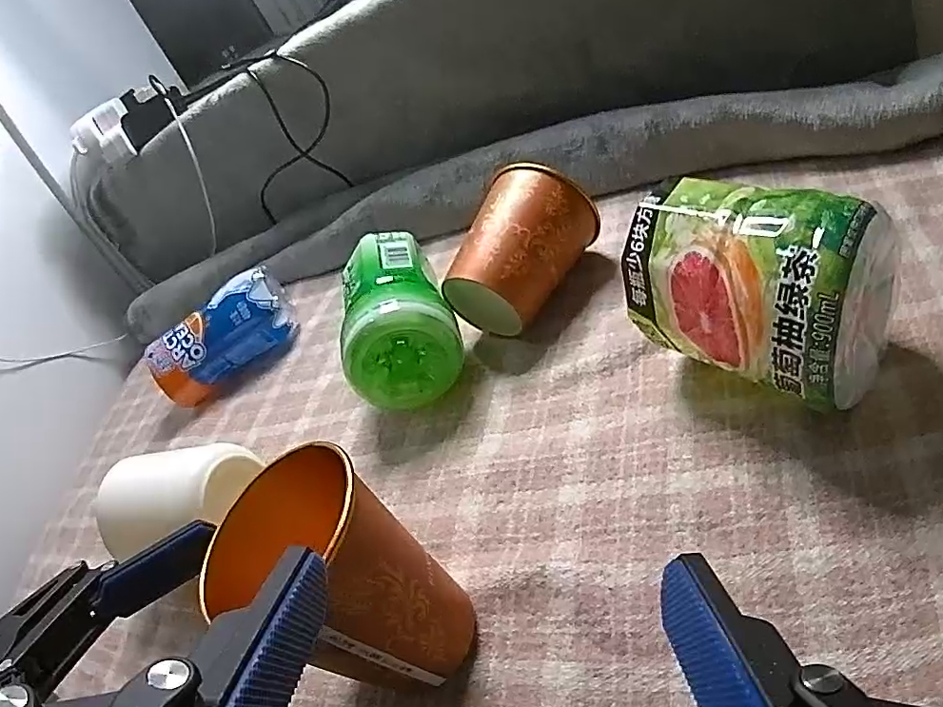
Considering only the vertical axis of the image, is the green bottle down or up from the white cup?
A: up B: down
A: up
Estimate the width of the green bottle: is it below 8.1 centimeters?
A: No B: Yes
B: Yes
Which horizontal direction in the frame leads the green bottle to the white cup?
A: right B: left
B: left
